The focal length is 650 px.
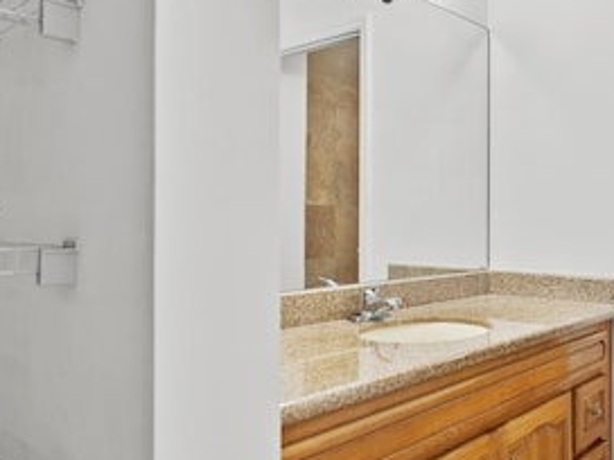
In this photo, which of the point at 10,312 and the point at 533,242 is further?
the point at 533,242

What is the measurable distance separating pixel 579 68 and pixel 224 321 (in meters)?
1.82

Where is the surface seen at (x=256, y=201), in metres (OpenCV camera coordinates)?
(-0.06, -0.04, 0.88)

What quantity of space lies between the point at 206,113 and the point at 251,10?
157mm

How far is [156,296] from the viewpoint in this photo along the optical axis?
0.80m

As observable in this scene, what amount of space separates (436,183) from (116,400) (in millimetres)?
1667

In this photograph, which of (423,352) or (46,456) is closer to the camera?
(46,456)

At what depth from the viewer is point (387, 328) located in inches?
76.4

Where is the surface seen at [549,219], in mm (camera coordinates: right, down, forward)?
(901, -38, 2282)

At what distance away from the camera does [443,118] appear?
236 cm

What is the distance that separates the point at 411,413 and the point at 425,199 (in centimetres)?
110

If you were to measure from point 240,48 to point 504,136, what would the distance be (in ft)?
5.85

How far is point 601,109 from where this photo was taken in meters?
2.10

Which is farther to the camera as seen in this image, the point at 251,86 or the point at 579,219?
the point at 579,219

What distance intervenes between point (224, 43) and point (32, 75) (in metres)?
0.34

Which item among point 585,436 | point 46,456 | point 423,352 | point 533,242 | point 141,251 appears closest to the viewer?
point 141,251

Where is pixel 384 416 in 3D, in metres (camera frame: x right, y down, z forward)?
(0.16, 0.36, 1.28)

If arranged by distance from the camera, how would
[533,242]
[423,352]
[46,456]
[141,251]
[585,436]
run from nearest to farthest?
[141,251]
[46,456]
[423,352]
[585,436]
[533,242]

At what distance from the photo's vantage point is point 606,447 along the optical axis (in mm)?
2046

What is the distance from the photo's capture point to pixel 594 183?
6.99 ft

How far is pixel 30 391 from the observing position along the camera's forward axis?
40.9 inches

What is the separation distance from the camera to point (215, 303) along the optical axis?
2.78 ft

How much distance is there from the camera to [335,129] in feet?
6.81
